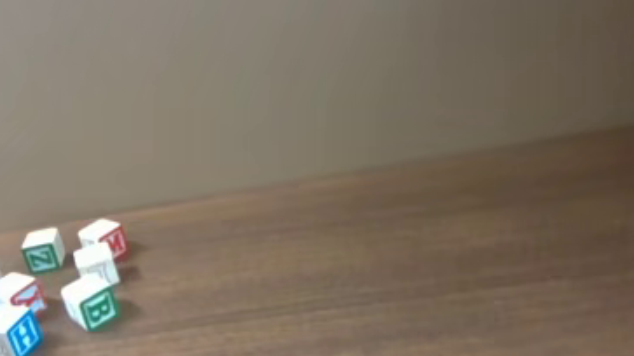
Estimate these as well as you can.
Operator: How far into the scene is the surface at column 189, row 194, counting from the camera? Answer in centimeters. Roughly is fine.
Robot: 63
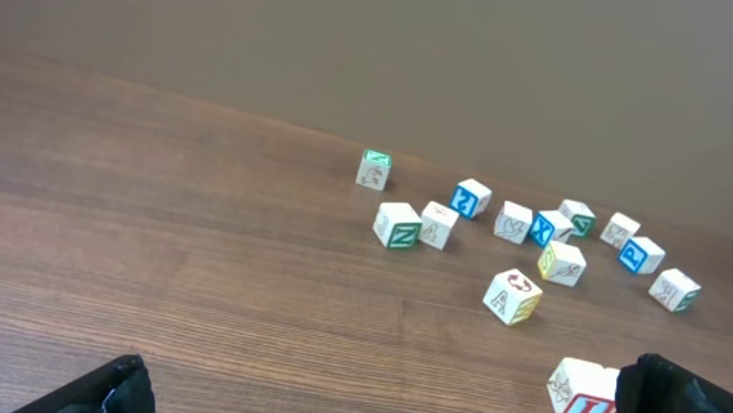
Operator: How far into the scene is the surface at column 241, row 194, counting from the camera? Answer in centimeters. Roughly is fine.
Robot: 45
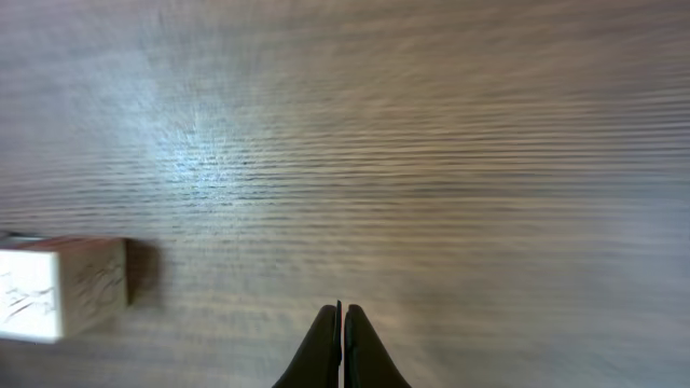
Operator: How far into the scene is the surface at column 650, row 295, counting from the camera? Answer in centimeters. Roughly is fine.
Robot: 11
